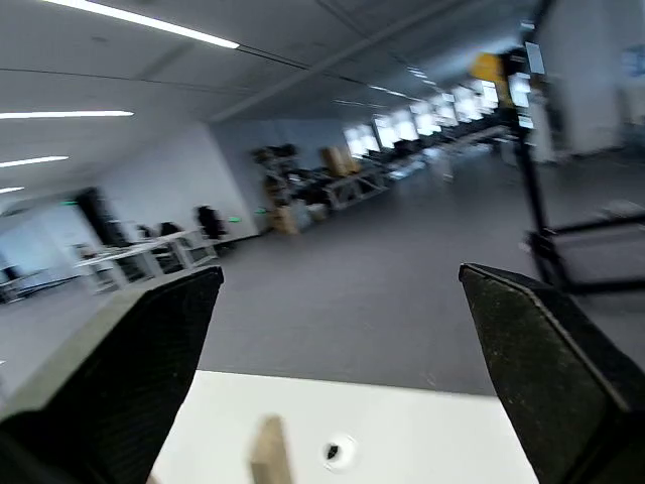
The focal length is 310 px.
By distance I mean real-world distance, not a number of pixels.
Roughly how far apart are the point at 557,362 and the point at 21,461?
0.322 ft

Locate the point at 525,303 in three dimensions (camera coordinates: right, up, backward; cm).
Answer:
(4.0, -1.0, -6.4)

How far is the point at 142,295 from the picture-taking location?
0.066 meters

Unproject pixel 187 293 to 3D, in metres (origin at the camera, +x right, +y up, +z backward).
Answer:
(-0.037, -0.009, -0.077)

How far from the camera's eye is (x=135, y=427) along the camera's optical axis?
0.064 metres

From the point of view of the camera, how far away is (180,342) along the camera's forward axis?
2.88 inches

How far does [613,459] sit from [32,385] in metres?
0.102

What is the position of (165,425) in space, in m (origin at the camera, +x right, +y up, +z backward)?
(-0.038, -0.038, -0.069)

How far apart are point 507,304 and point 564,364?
0.018 m

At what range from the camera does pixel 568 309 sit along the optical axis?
0.057m

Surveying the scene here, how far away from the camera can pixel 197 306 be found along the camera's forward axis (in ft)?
0.267

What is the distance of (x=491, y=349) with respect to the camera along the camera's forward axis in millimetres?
87

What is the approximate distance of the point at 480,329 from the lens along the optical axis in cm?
9.8

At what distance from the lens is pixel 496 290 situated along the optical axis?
0.252ft

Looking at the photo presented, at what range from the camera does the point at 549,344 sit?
0.059 m
